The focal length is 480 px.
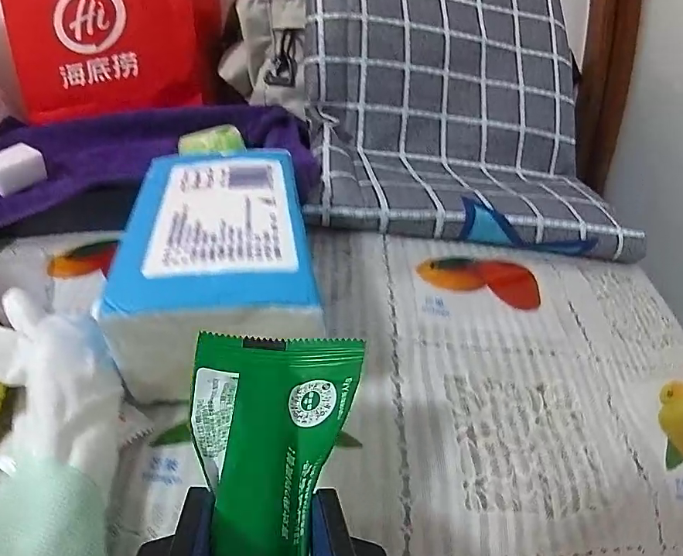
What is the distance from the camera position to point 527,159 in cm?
44.2

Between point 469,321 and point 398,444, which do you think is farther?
point 469,321

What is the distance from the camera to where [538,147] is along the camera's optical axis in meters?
0.438

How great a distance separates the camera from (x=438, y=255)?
0.319 meters

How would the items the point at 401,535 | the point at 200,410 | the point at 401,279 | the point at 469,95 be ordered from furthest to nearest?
1. the point at 469,95
2. the point at 401,279
3. the point at 401,535
4. the point at 200,410

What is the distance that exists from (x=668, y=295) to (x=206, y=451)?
21.61 inches

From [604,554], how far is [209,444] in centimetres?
16.6

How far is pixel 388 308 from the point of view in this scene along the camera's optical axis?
0.872 feet

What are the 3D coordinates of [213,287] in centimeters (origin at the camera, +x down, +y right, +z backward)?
(0.3, -4.9, -18.0)

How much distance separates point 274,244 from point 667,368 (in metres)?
0.255

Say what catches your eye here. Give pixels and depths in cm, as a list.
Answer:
- blue tissue pack [214,250]: 19.8 cm
- grey checked cushion [438,87]: 41.9 cm
- green foil packet [280,444]: 11.5 cm

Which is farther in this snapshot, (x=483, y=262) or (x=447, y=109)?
(x=447, y=109)

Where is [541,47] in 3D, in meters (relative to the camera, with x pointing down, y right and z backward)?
(-0.243, 0.209, -0.419)

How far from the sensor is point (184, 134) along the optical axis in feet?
1.560

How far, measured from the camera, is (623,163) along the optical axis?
0.556 meters

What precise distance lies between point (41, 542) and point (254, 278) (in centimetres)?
12.5

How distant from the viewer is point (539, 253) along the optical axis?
339 mm

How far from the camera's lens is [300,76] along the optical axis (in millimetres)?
459
